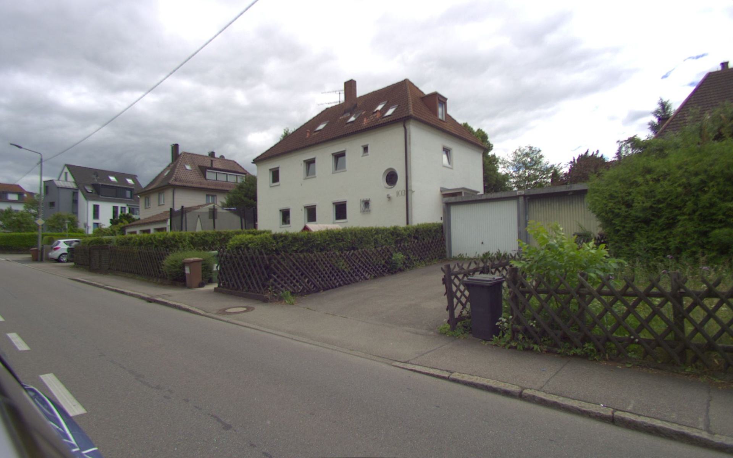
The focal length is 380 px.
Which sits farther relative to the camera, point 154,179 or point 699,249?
point 154,179

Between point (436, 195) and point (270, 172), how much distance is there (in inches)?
477

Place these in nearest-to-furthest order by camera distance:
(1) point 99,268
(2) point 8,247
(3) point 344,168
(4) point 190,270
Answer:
(4) point 190,270 < (1) point 99,268 < (3) point 344,168 < (2) point 8,247

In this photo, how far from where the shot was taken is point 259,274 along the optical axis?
32.5 feet

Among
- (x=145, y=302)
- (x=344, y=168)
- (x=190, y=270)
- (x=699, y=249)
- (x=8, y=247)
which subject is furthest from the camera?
(x=8, y=247)

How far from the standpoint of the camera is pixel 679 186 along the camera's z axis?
7184mm

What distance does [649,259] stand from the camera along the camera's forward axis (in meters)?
7.28

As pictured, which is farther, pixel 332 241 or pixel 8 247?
pixel 8 247

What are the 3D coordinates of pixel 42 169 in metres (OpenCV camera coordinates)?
(-23.59, -4.17, 28.20)

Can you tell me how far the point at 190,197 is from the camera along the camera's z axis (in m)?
38.5

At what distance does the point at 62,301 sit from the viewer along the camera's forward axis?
9972 millimetres

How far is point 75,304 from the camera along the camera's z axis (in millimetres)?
9460

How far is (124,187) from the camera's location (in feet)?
218

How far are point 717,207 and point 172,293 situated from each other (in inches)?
495

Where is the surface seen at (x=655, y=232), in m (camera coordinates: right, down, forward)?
(5.78, 0.10, 7.47)

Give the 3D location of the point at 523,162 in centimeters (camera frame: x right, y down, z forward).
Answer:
(2204, -859, 5144)

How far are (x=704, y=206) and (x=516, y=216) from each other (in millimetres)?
6913

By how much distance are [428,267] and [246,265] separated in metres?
6.40

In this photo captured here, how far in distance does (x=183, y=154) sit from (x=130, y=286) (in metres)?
33.4

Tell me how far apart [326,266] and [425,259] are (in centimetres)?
503

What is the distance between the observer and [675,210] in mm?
7252

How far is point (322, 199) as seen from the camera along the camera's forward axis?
22.7 m

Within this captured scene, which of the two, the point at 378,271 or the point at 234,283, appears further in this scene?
the point at 378,271
